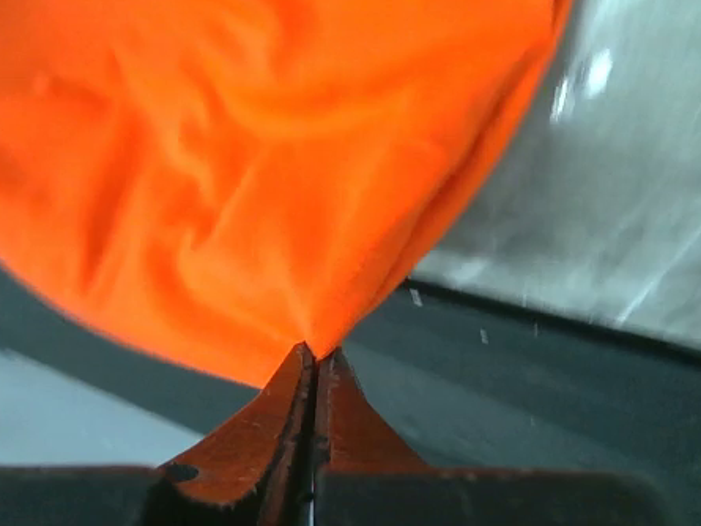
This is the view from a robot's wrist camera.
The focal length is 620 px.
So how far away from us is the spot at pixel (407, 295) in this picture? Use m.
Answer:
The camera is 0.228 metres from the spot at pixel (407, 295).
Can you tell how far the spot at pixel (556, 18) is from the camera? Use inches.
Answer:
Maybe 6.4 inches.
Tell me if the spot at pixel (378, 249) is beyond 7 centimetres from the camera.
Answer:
yes
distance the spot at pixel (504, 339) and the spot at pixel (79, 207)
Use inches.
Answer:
I get 6.1 inches.
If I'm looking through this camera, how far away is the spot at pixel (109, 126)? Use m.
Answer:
Roughly 0.221 metres from the viewpoint.
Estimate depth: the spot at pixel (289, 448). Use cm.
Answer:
The spot at pixel (289, 448) sits about 8.6 centimetres away.
